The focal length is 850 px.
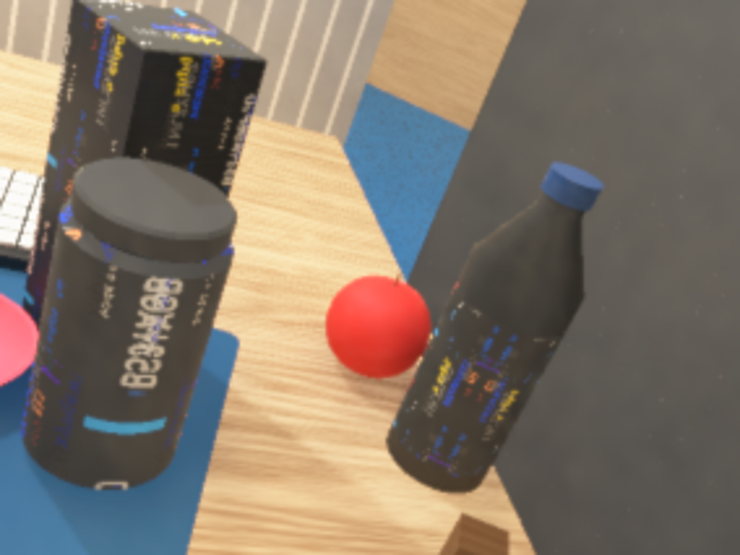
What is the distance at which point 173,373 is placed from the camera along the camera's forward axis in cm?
39.8

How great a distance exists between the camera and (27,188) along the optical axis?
0.63 m

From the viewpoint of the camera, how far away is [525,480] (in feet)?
2.73

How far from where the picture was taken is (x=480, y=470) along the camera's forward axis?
520 mm

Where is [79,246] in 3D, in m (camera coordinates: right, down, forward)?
(-0.125, -0.013, 0.362)

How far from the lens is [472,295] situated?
1.559 feet

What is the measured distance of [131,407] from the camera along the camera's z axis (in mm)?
396

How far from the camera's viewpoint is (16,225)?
1.919ft

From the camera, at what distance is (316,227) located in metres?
0.80

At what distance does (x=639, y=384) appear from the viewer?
0.71 m
